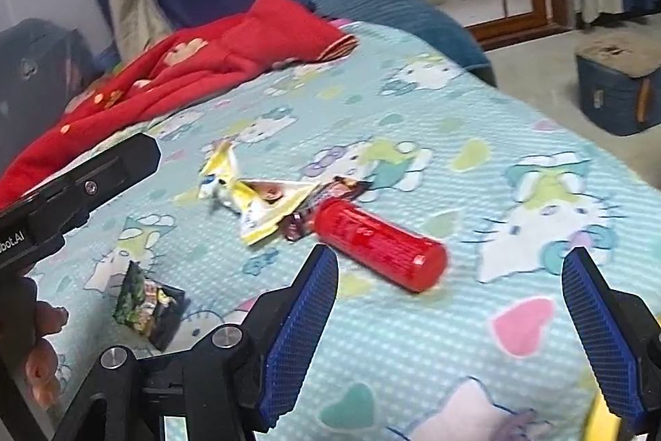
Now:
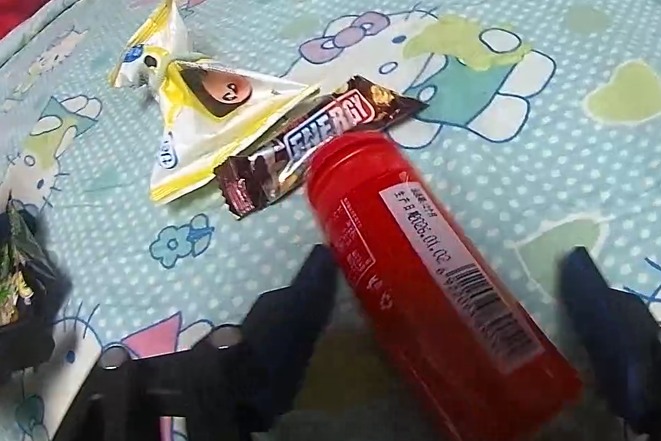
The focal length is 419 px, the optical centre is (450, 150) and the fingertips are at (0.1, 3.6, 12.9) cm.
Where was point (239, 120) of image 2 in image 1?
[282, 203]
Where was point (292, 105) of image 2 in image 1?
[309, 192]
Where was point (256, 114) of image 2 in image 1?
[290, 199]
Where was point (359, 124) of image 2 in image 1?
[341, 195]
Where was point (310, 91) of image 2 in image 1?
[315, 185]
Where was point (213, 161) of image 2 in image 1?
[276, 220]
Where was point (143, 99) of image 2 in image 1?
[209, 209]
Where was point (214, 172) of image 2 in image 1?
[277, 225]
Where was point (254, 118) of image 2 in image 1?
[290, 201]
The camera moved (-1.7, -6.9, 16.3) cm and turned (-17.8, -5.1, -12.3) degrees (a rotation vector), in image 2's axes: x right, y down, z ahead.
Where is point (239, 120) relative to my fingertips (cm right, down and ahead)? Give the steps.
Same point in image 1: (282, 203)
Lens distortion: large, but it mostly cancels out here
Corrected for the turn = (282, 203) rotated by (17.8, 5.1, 12.3) degrees = (327, 40)
Shift in x = 327 - 239 = 88 px
Pixels from centre = 327 - 450 = -123 px
Depth = (focal length · move right - pixels from centre · move ahead) / shift = (419 · (-1.7) - (-123) · 16.3) / 88 = (-712.3 - (-2004.9)) / 88 = 1292.6 / 88 = 14.7 cm
Right of the camera ≈ -8.2 cm
Down from the camera ≈ -1.2 cm
From the fingertips = (right, down, depth) - fingertips = (-8.2, -1.2, 14.7) - (0.1, 3.6, 12.9) = (-8.3, -4.8, 1.8) cm
Between the fingers? no
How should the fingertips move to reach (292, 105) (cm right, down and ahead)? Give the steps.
Same point in image 1: (309, 192)
Lens distortion: small
Corrected for the turn = (309, 192) rotated by (17.8, 5.1, 12.3) degrees = (355, 34)
Shift in y = 34 - 105 = -71 px
Pixels from centre = 34 - 150 = -116 px
Depth = (focal length · move down - pixels from centre · move ahead) / shift = (419 · (-6.9) - (-116) · 16.3) / (-71) = (-2891.1 - (-1890.8)) / (-71) = -1000.3 / (-71) = 14.1 cm
Right of the camera ≈ -5.6 cm
Down from the camera ≈ -1.6 cm
From the fingertips = (right, down, depth) - fingertips = (-5.6, -1.6, 14.1) - (0.1, 3.6, 12.9) = (-5.7, -5.2, 1.2) cm
Between the fingers? no
